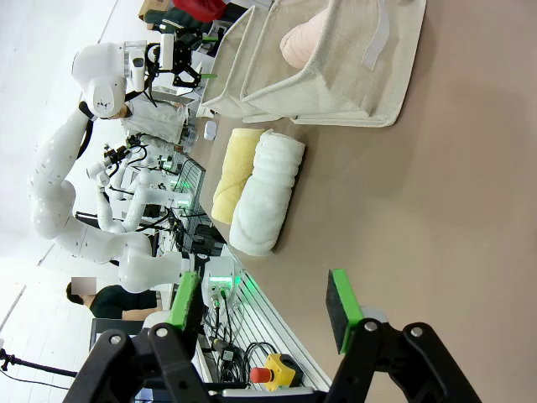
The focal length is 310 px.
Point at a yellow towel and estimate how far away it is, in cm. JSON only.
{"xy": [231, 172], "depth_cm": 65.4}
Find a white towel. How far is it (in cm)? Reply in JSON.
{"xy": [268, 189], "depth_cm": 48.9}
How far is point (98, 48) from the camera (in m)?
0.530
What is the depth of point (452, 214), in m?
0.249
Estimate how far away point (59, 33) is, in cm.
276.2
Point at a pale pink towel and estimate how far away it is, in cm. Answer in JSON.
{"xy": [305, 38], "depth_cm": 41.8}
